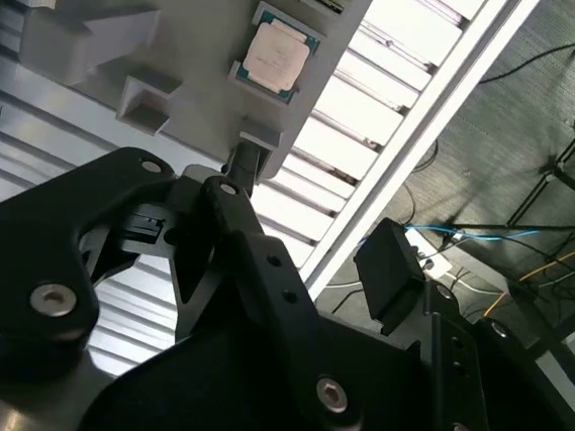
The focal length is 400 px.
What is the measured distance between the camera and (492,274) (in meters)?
1.406

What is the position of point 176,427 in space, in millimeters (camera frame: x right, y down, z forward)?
(-16, 30, 56)

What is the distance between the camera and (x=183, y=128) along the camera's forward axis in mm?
358

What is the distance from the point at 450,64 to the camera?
12.97 inches

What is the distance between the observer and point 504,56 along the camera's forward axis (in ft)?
3.609

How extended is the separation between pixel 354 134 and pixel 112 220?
30.3 cm

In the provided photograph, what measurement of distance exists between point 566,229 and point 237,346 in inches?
51.76

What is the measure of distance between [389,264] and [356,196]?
26.2 cm

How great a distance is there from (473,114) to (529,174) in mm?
288

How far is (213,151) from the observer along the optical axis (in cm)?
36.8

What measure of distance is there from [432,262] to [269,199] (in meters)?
1.146

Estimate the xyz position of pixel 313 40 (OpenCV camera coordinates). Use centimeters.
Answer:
(2.0, -13.5, 30.7)

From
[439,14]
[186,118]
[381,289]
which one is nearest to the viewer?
[381,289]

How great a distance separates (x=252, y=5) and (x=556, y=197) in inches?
52.83

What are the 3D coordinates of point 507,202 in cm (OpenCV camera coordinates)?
(73.1, -4.4, 131.2)

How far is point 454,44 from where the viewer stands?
32.3cm

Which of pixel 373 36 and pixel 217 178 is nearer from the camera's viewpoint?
pixel 217 178

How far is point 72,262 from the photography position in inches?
2.61

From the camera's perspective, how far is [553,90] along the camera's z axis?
1137 mm

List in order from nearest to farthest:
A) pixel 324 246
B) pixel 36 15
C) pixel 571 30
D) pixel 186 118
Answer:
pixel 36 15 < pixel 186 118 < pixel 324 246 < pixel 571 30

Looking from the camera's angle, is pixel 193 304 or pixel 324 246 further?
pixel 324 246

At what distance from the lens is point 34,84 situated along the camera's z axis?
348 millimetres

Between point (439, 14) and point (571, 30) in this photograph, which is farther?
point (571, 30)
